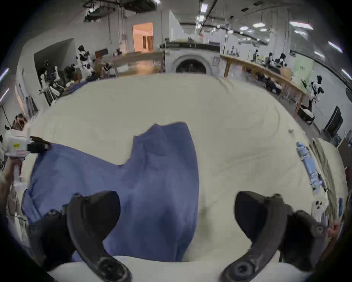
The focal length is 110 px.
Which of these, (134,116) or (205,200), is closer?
(205,200)

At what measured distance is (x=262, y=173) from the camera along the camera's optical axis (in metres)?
0.19

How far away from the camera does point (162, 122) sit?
0.29m

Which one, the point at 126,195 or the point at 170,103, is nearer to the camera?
the point at 126,195

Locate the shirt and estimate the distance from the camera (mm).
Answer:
[152, 181], 180 mm

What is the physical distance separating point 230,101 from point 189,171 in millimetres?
356

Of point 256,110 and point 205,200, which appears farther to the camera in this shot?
point 256,110

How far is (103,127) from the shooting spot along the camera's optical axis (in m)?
0.28

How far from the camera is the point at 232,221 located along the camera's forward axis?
0.445 ft

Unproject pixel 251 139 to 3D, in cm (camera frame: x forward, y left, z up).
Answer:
(25.4, -21.4, 0.2)

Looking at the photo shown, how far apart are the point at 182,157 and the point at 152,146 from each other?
0.232 feet

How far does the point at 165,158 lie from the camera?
0.21 meters

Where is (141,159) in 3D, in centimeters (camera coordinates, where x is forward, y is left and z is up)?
(21.0, 7.0, -3.8)

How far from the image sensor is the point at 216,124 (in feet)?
0.95

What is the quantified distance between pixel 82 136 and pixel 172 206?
0.33m

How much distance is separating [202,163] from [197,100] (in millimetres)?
252

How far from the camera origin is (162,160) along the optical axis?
0.673 feet

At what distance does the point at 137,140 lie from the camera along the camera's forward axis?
243 mm
